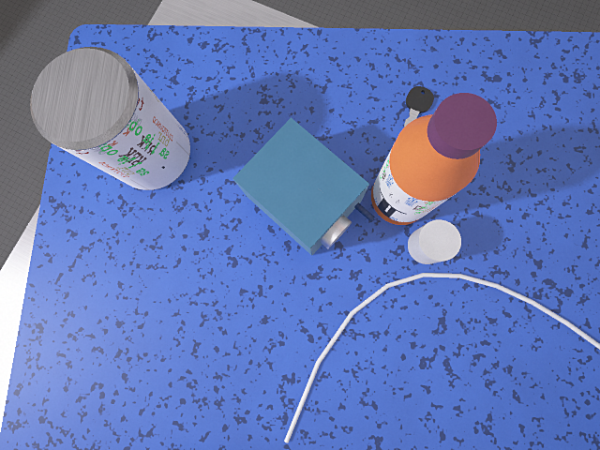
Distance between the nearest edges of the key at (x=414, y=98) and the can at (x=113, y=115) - 19.8 centimetres
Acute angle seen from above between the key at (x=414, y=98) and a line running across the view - 64 degrees
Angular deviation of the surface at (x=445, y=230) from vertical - 90 degrees
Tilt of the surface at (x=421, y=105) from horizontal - 1 degree
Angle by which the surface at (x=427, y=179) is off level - 67 degrees
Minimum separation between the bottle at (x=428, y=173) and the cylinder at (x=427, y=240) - 0.7 centimetres
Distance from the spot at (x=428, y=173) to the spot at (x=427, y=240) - 9.0 centimetres
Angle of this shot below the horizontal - 80 degrees
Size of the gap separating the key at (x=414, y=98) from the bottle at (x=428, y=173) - 3.6 centimetres
